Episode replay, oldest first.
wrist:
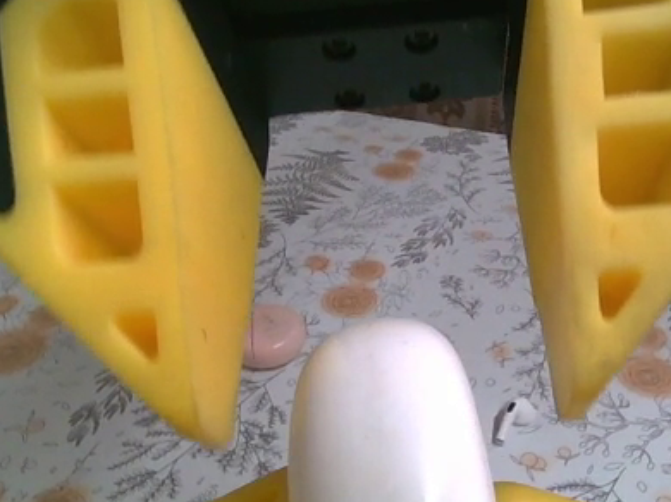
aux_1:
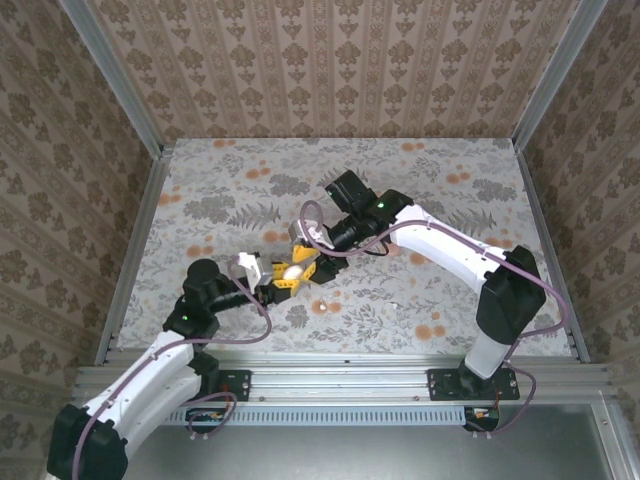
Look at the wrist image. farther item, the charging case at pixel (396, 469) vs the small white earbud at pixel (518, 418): the small white earbud
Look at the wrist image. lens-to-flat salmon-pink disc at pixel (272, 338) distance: 41.4 centimetres
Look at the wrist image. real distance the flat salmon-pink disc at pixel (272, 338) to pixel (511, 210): 26.8 centimetres
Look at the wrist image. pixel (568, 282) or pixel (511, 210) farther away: pixel (511, 210)
